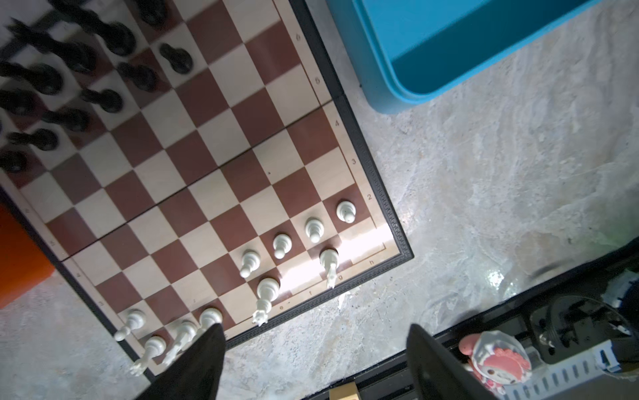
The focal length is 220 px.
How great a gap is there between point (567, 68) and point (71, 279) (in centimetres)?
45.9

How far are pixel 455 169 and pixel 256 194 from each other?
177mm

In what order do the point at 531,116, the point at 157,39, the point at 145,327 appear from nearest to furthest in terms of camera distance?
1. the point at 157,39
2. the point at 531,116
3. the point at 145,327

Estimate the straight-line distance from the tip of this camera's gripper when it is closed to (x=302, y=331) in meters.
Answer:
0.157

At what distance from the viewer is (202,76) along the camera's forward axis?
6.62 inches

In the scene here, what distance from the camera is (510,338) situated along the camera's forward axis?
20.8 centimetres

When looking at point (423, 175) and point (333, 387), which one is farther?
point (333, 387)

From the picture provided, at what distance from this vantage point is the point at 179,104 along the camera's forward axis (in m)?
0.172

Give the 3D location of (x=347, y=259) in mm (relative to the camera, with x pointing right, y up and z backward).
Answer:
(29, -45, -200)

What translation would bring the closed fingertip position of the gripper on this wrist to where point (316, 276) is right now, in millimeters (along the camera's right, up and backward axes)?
(2, -9, -109)

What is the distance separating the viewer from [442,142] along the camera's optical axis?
0.196m

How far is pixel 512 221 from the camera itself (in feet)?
0.693

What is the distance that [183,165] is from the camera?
0.181 m

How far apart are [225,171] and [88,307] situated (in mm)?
180

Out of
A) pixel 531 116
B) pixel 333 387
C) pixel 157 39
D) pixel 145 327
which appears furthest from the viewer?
pixel 333 387

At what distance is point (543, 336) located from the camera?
221 mm

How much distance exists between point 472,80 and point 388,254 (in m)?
0.153

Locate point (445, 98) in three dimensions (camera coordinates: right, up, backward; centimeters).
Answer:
(11.0, 8.3, -18.8)

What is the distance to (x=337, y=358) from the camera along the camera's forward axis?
0.241 m

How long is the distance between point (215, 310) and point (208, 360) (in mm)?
145

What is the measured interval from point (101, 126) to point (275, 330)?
0.740 feet

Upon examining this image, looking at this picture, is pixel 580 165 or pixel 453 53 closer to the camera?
pixel 453 53

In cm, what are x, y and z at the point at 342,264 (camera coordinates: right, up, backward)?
(2.5, -5.0, -20.1)

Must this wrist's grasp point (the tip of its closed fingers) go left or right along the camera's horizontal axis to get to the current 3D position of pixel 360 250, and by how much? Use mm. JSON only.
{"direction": "right", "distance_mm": 41}

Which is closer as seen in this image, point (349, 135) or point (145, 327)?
point (349, 135)

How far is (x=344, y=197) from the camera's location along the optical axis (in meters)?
0.188

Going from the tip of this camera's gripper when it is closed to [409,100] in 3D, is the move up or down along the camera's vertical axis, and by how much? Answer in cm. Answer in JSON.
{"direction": "up", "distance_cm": 11.0}
